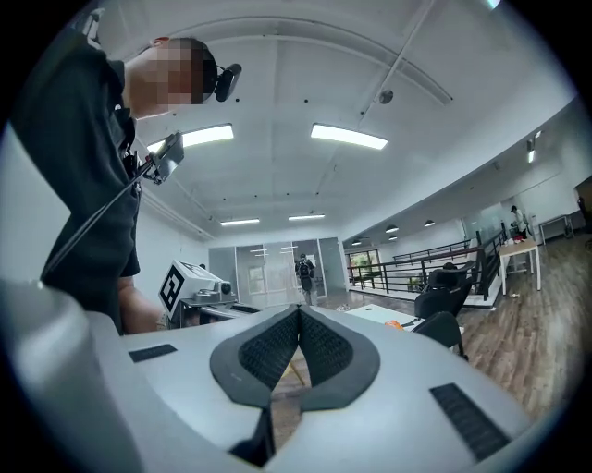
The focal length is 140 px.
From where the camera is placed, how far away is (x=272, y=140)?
2428 mm

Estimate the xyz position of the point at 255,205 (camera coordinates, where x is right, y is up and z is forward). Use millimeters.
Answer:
(-1532, 1089, 4719)

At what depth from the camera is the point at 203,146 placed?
216.0 centimetres

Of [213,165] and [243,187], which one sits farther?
[243,187]

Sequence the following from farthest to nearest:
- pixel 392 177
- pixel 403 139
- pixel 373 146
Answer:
pixel 392 177 > pixel 403 139 > pixel 373 146

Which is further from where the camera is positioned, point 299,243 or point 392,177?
point 299,243

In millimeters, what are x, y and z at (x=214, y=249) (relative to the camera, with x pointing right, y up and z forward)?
(-3222, -511, 4785)

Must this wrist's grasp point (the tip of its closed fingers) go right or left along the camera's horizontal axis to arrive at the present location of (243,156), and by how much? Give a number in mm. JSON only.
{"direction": "left", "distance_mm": 1211}

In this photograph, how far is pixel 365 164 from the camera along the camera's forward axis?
336.3 centimetres

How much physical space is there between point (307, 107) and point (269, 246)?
4.404 meters

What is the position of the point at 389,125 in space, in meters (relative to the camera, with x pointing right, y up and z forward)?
(1.790, 2.207, 2.027)

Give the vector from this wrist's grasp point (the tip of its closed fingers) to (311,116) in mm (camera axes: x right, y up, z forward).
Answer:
(215, 2147, 1885)

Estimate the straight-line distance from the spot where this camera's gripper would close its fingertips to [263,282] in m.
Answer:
5.145

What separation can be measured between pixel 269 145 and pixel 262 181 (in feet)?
4.035

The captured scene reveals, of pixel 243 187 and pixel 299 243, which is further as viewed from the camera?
pixel 299 243

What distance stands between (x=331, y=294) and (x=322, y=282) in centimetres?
61.5

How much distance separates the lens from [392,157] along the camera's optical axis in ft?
9.042

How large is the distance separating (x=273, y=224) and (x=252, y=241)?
1078 millimetres

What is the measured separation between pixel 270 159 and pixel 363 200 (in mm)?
3217

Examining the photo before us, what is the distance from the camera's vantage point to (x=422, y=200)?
2.332m

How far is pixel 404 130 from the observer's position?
6.664ft

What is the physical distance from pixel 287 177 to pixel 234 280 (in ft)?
12.788

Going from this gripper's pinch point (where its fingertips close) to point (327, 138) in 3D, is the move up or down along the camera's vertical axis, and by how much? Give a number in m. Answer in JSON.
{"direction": "up", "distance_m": 1.347}

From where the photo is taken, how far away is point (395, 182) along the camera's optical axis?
2992 mm

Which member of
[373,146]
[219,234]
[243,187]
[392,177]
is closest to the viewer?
[373,146]

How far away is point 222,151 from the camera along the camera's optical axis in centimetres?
242.8

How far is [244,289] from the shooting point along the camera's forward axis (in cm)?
462.8
